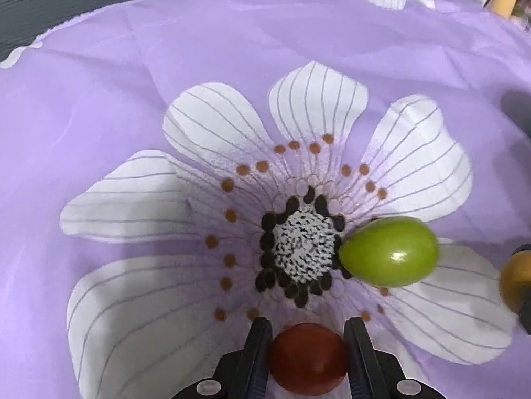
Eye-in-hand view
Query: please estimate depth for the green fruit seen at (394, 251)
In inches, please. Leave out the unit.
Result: 5
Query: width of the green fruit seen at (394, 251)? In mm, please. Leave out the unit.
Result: 31
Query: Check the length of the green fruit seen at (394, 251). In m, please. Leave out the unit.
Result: 0.05
